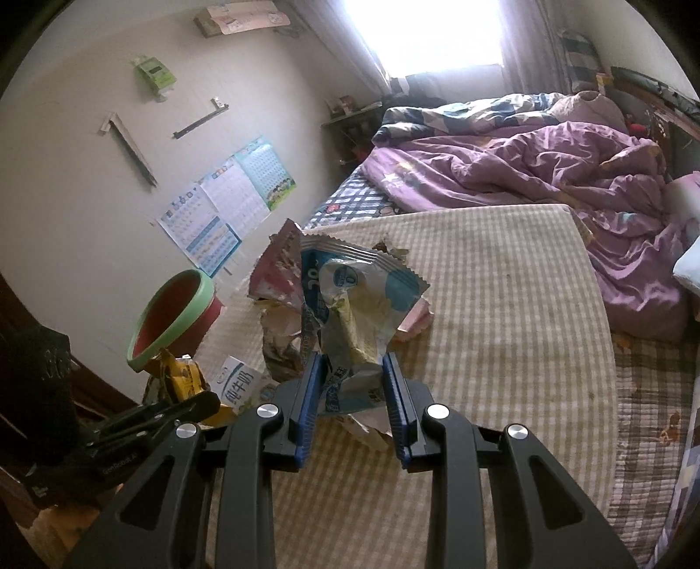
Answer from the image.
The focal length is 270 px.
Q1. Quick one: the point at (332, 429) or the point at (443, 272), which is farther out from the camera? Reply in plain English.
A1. It's the point at (443, 272).

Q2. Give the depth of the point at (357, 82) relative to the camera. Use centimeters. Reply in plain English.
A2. Its depth is about 218.1 cm.

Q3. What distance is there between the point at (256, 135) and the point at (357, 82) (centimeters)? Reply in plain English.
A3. My estimate is 131.8 cm.

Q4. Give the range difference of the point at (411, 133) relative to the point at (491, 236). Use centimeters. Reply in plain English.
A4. 110.7 cm farther.

